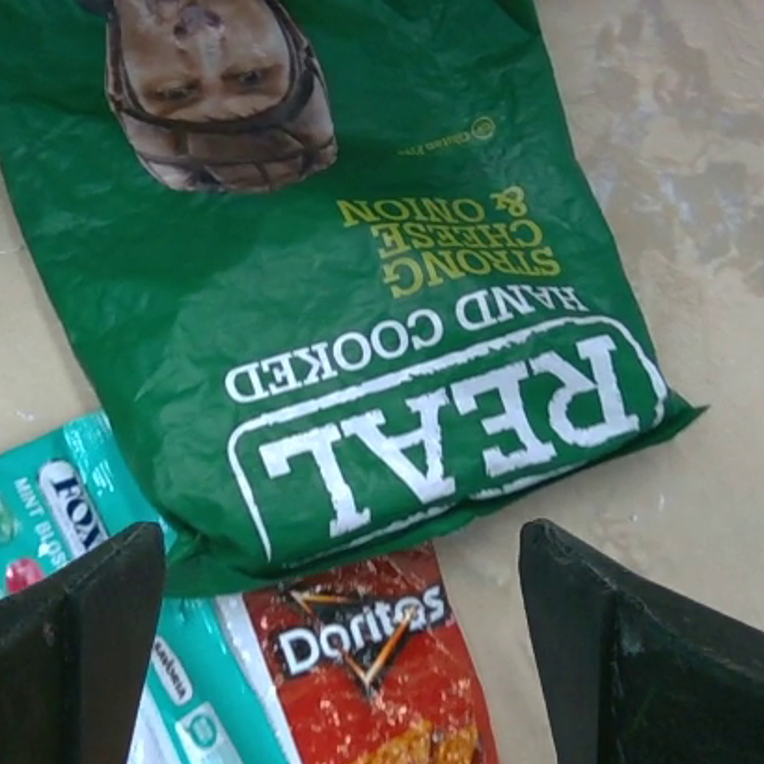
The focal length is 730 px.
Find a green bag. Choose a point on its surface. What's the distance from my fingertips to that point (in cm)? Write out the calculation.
Where the fingertips would meet: pixel (340, 534), depth ≈ 15.0 cm
Green bag: pixel (343, 299), depth ≈ 22.8 cm
Forward = object depth - fingertip depth = 22.8 - 15.0 = 7.8 cm
Right of the fingertips ≈ 0.0 cm
Down from the fingertips ≈ -6.5 cm
Total distance = sqrt(forward^2 + right^2 + down^2) = sqrt(7.8^2 + 0.0^2 + (-6.5)^2) = 10.2 cm
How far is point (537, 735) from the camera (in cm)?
27.1
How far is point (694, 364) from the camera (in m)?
0.28
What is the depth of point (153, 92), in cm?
25.0
